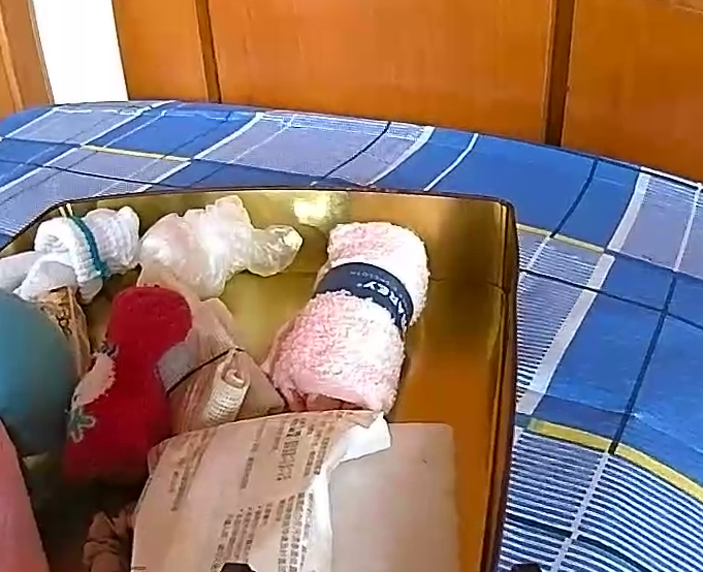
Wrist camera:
Could you estimate how far point (409,168) is from the camera? Answer: About 454 mm from the camera.
What's the distance between point (49,476) and point (562,567)? Answer: I'd say 192 mm.
How far are point (391,103) and point (409,168) from each other? Answer: Around 144 mm.
Estimate the distance between the camera and point (391,103). Answer: Point (391,103) sits about 571 mm away.
